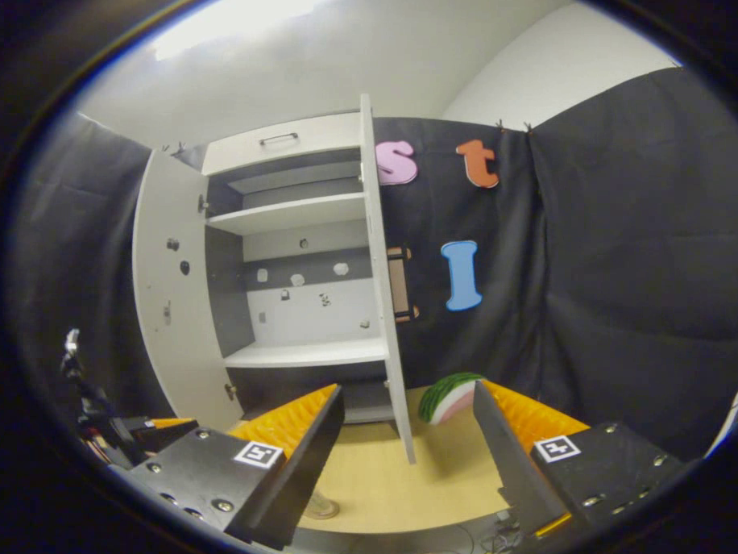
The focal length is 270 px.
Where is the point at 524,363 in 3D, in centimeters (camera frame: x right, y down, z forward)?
(74.3, 48.1, 102.0)

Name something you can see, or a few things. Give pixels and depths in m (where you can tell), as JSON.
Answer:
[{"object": "watermelon slice", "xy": [449, 396], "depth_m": 0.722}, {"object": "table", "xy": [388, 485]}]

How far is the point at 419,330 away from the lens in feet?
3.29

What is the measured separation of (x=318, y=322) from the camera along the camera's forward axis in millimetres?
921

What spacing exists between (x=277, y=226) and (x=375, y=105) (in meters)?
2.37

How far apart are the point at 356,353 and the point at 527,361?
0.88 metres

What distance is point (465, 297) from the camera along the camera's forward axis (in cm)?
100.0

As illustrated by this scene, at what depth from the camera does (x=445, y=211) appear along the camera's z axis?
991mm

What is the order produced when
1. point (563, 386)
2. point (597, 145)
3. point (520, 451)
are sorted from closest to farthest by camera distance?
point (520, 451), point (597, 145), point (563, 386)

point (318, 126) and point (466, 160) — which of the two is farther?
point (466, 160)

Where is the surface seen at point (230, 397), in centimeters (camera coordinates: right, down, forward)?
(-41.9, 39.0, 59.9)

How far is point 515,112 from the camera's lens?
1.15m

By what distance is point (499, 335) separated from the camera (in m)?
1.00

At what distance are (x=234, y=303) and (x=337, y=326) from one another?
37.9cm

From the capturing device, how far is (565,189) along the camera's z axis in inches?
32.79

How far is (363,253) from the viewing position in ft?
3.03

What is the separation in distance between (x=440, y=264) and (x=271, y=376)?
849 millimetres

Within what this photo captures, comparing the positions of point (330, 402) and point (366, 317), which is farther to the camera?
point (366, 317)
